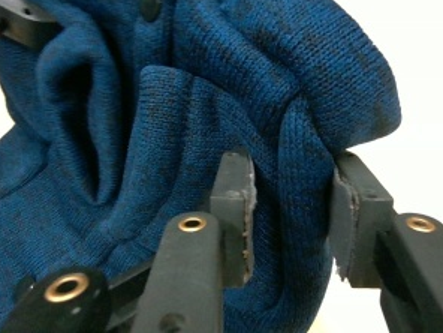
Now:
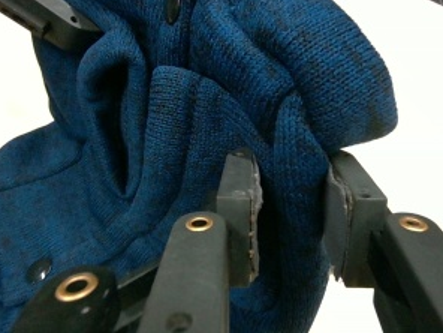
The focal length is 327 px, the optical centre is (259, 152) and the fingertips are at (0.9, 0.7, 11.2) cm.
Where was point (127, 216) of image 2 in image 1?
[108, 224]
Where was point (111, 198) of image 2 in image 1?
[84, 206]
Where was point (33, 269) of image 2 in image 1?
[18, 288]
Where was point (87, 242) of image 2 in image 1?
[67, 254]
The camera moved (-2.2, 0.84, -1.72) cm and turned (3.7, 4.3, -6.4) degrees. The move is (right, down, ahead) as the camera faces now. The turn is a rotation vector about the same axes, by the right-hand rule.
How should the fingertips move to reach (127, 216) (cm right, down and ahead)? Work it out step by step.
In image 1: (108, 224)
Lens distortion: small
Corrected for the turn = (108, 224) rotated by (-3.7, -4.3, 6.4) degrees = (66, 230)
Disparity in x = 66 - 127 = -61 px
Pixels from centre = 66 - 259 = -193 px
Depth = (focal length * move right - pixels from centre * move ahead) / disparity = (327 * (-2.2) - (-193) * (-1.72)) / (-61) = (-719.4 - 331.96) / (-61) = -1051.36 / (-61) = 17.2 cm
Right of the camera = (x - centre x) * depth / focal length = (127 - 259) * 17.2 / 327 = -6.9 cm
Down from the camera = (y - centre y) * depth / focal length = (216 - 152) * 17.2 / 327 = 3.4 cm
From the fingertips = (right, down, depth) - fingertips = (-6.9, 3.4, 17.2) - (0.9, 0.7, 11.2) = (-7.8, 2.7, 6.0) cm
If I closed now, would that point be between the fingertips? no
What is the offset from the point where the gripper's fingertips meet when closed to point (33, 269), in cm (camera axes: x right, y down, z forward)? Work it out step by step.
In image 1: (18, 288)
Lens distortion: small
Corrected for the turn = (18, 288) rotated by (-3.7, -4.3, 6.4) degrees = (-46, 291)
Disparity in x = -46 - 33 = -79 px
Pixels from centre = -46 - 259 = -305 px
Depth = (focal length * move right - pixels from centre * move ahead) / disparity = (327 * (-2.2) - (-305) * (-1.72)) / (-79) = (-719.4 - 524.6) / (-79) = -1244 / (-79) = 15.7 cm
Right of the camera: about -11.0 cm
Down from the camera: about 5.7 cm
From the fingertips = (right, down, depth) - fingertips = (-11.0, 5.7, 15.7) - (0.9, 0.7, 11.2) = (-11.9, 5.0, 4.5) cm
If I closed now, would that point be between the fingertips? no
